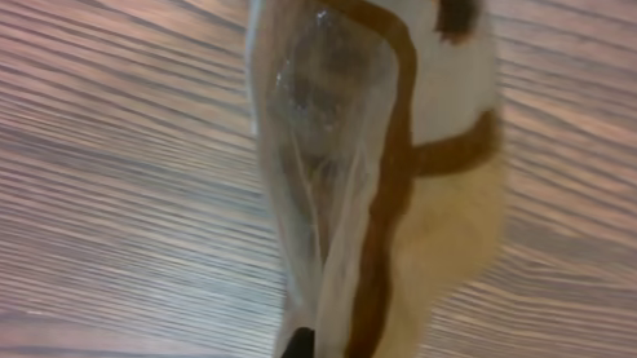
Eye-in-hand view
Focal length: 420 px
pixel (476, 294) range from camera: 20.3 cm
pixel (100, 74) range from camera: 17.5 cm
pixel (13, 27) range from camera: 17.1 cm
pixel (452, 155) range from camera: 18.3 cm
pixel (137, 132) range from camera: 18.2 cm
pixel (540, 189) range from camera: 18.7 cm
